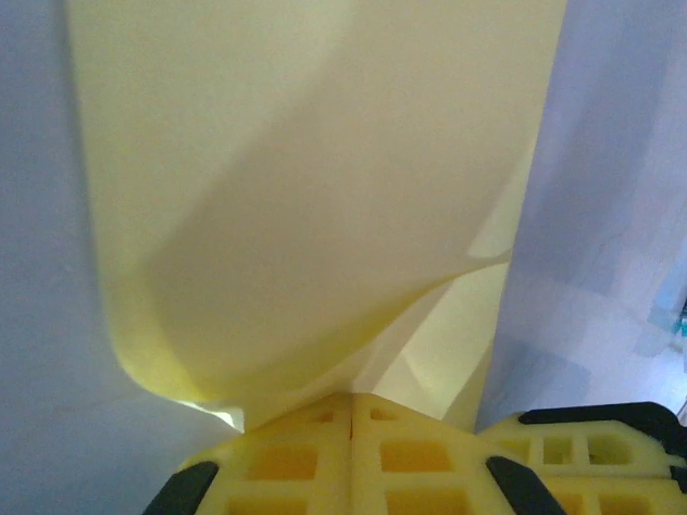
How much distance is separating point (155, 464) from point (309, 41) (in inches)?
2.79

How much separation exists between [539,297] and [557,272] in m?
0.013

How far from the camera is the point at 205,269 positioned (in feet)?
0.211

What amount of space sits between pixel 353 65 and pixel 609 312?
19.6 centimetres

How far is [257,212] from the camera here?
0.221 ft

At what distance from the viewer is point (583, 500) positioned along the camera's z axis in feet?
0.308

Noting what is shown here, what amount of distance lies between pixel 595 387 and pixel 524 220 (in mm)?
151

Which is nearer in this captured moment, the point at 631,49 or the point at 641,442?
the point at 641,442

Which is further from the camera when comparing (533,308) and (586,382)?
(586,382)

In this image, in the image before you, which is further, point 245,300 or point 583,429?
point 583,429

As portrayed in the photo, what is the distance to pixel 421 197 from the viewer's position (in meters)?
0.091

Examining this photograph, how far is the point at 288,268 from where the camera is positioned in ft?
0.243

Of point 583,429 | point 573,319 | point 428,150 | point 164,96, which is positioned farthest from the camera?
point 573,319

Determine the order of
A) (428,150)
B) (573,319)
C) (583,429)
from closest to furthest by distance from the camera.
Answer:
(428,150)
(583,429)
(573,319)

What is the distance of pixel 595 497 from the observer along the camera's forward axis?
0.307 feet

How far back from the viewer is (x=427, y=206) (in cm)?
9.3

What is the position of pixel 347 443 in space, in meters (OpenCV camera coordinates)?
(0.001, 0.030, 0.068)

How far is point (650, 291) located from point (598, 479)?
197 millimetres

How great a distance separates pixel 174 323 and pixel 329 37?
51 millimetres

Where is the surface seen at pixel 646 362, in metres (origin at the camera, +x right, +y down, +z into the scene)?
(0.212, 0.073, 0.296)

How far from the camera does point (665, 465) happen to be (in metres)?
0.097

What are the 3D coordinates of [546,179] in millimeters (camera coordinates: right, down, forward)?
(61, -23, 127)

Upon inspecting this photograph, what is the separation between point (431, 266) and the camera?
0.099m
